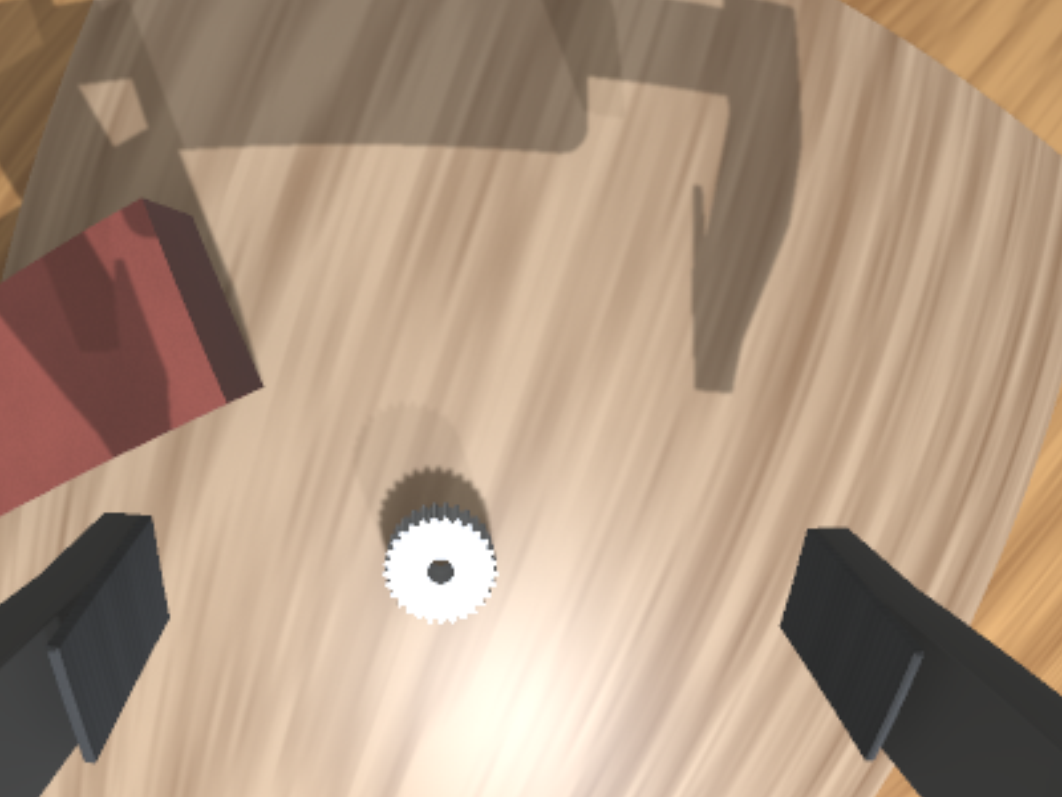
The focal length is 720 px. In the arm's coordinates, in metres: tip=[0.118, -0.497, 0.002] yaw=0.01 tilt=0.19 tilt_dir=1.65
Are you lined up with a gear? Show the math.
Gear: pixel (439, 583)
Spot straight below the gripper: (474, 497)
Offset right in the picture ≈ -0.007 m
Offset up in the picture ≈ -0.017 m
Picture right, in the arm's axes = (cos(yaw), sin(yaw)) = (cos(0.01), sin(0.01)) = (1.000, 0.010)
Picture up, in the arm's axes = (-sin(yaw), cos(yaw)) = (-0.010, 1.000)
Move = offset right × picture right + offset up × picture up = -0.007 × (1.000, 0.010) + (-0.017) × (-0.010, 1.000) = (-0.007, -0.017) m
Goal = tip + move = (0.118, -0.497) + (-0.007, -0.017) = (0.111, -0.514) m
Distance to move = √((-0.007)² + (-0.017)²) = 0.018 m
Lined up (within 0.02 m)? 0.018 < 0.02, so yes
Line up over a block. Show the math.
Block: pixel (57, 373)
Spot straight below the gripper: (474, 497)
Offset right in the picture ≈ -0.085 m
Offset up in the picture ≈ 0.030 m
Picture right, in the arm's axes = (cos(yaw), sin(yaw)) = (cos(0.01), sin(0.01)) = (1.000, 0.010)
Picture up, in the arm's axes = (-sin(yaw), cos(yaw)) = (-0.010, 1.000)
Move = offset right × picture right + offset up × picture up = -0.085 × (1.000, 0.010) + 0.030 × (-0.010, 1.000) = (-0.085, 0.029) m
Goal = tip + move = (0.118, -0.497) + (-0.085, 0.029) = (0.033, -0.468) m
Distance to move = √((-0.085)² + 0.029²) = 0.090 m
Already lined up (within 0.02 m)? 0.090 ≥ 0.02, so no
